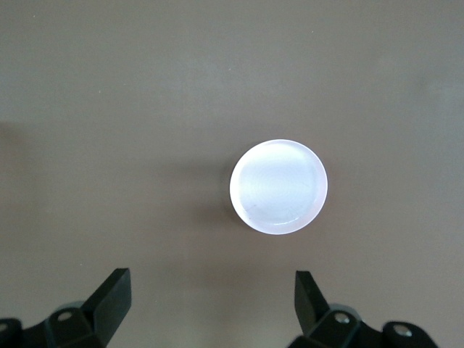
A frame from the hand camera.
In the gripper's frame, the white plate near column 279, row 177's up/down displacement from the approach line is 10 mm up.
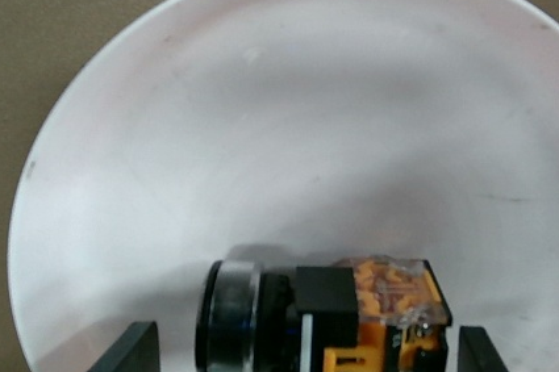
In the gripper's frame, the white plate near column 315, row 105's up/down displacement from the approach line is 75 mm up.
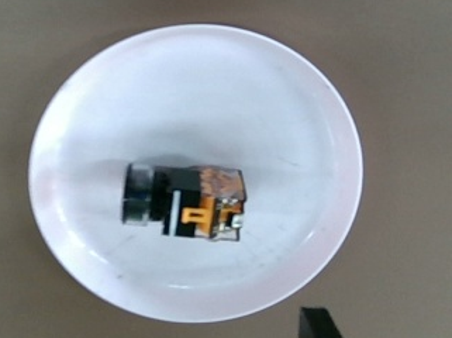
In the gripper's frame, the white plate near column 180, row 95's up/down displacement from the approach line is 58 mm up.
